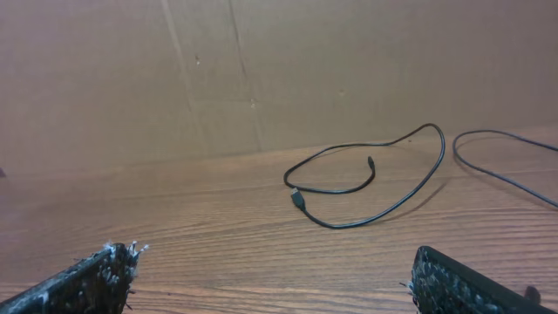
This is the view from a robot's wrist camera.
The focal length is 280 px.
camera distance: the spot at (x=490, y=78) less than the spot at (x=453, y=266)? Answer yes or no.
No
Using depth, how far is the spot at (x=477, y=37) from the spot at (x=43, y=180)? Tell me briefly.
Approximately 1076 mm.
I want the one farther from the camera, the spot at (x=187, y=248) or the spot at (x=131, y=198). Answer in a sentence.
The spot at (x=131, y=198) is farther.
I'm trying to figure out if the spot at (x=477, y=37) or the spot at (x=43, y=180) is closer to the camera. Which? Answer in a sentence.
The spot at (x=477, y=37) is closer.
What distance separates the spot at (x=377, y=127) from the camera? Answer in a sentence.
The spot at (x=377, y=127) sits about 598 mm away.
Tell me how far it is between the spot at (x=377, y=127) and the spot at (x=453, y=266). Tell me briefly.
Roughly 554 mm.
